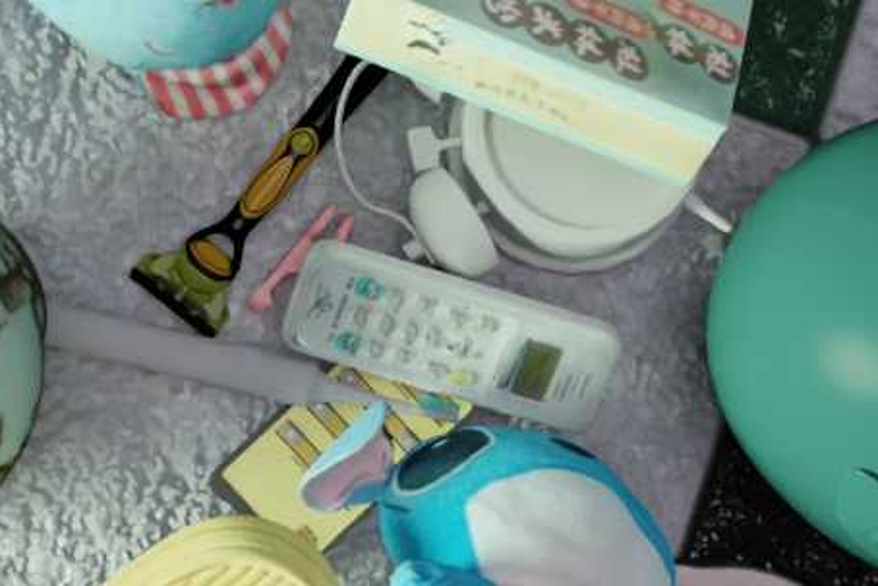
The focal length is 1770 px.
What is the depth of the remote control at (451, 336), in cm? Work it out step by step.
Edges: (292, 289), (607, 383)
Real span parallel to the image plane ≈ 13.3 cm
Apparent span = sqrt((607 - 292)^2 + (383 - 289)^2) = 329 px
Distance from the camera = focal length * real span / apparent span = 1770 * 13.3 / 329 = 71.6 cm
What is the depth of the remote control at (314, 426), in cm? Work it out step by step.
Edges: (211, 486), (470, 406)
Real span parallel to the image plane ≈ 11.3 cm
Apparent span = sqrt((470 - 211)^2 + (486 - 406)^2) = 271 px
Distance from the camera = focal length * real span / apparent span = 1770 * 11.3 / 271 = 73.8 cm
